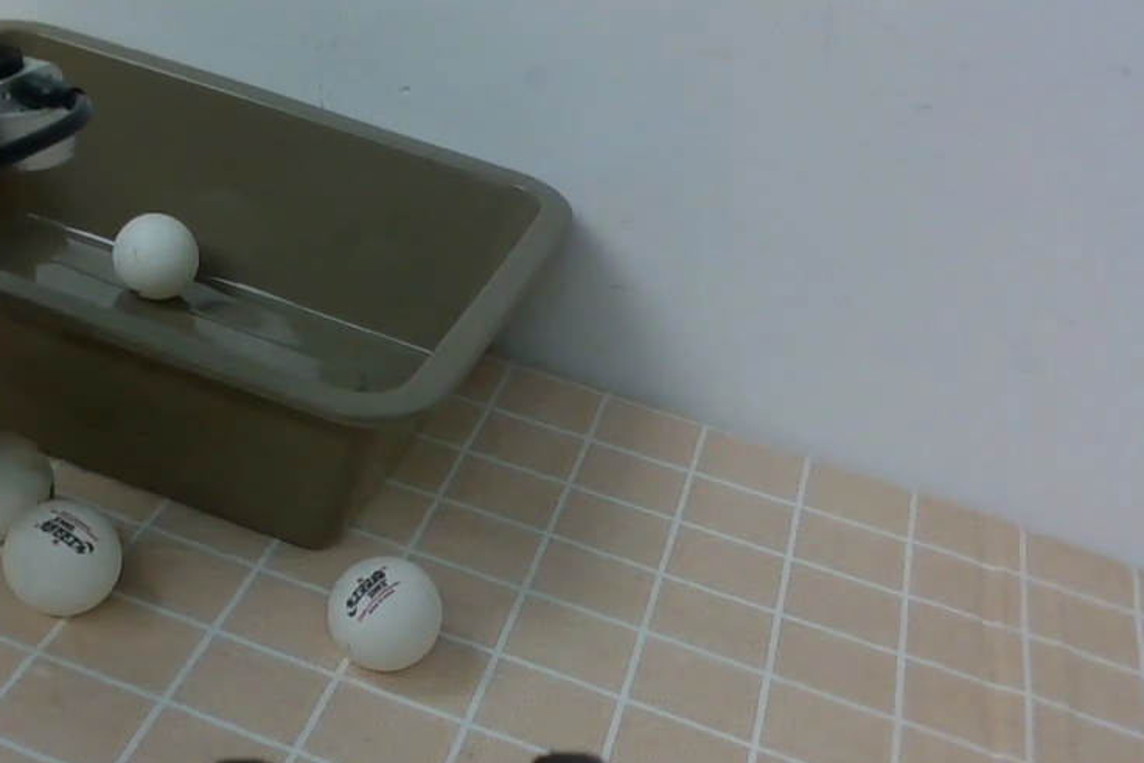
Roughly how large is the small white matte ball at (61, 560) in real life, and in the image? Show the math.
True span: about 3.9 cm
Opposite edges: (22, 600), (104, 517)
Apparent span = sqrt((104 - 22)^2 + (600 - 517)^2) = 117 px
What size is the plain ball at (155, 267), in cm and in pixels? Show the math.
True span: about 3.9 cm
Opposite edges: (155, 213), (155, 299)
Apparent span = 299 - 213 = 86 px
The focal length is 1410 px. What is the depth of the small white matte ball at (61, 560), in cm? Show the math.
Depth = focal length * true span / apparent span = 1410 * 3.9 / 117 = 47.0 cm
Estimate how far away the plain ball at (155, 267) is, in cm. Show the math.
Depth = focal length * true span / apparent span = 1410 * 3.9 / 86 = 63.9 cm
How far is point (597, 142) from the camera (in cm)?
62.1
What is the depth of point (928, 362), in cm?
61.9
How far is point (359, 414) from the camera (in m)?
0.467
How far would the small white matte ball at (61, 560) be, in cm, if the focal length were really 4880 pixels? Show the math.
Depth = focal length * true span / apparent span = 4880 * 3.9 / 117 = 162.7 cm
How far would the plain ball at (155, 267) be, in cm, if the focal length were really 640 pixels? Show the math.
Depth = focal length * true span / apparent span = 640 * 3.9 / 86 = 29.0 cm
